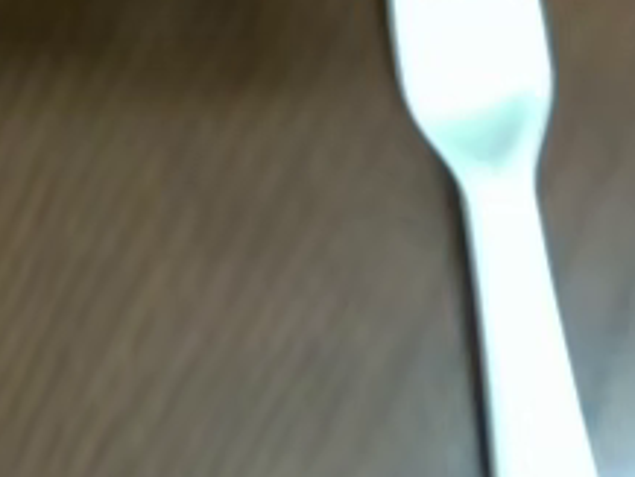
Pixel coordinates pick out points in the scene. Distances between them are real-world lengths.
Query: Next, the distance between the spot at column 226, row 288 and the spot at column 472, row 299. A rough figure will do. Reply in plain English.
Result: Straight-line distance, the spot at column 226, row 288 to the spot at column 472, row 299: 2 inches.
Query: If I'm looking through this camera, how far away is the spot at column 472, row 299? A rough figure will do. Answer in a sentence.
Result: The distance between the camera and the spot at column 472, row 299 comes out to 7 inches.
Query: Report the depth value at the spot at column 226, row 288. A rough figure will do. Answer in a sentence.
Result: The camera sees the spot at column 226, row 288 at a depth of 7 inches.
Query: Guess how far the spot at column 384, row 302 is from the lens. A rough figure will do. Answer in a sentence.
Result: Along the camera's viewing axis, the spot at column 384, row 302 is 7 inches out.
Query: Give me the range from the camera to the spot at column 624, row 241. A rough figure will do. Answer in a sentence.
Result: In this image, the depth of the spot at column 624, row 241 is roughly 7 inches.
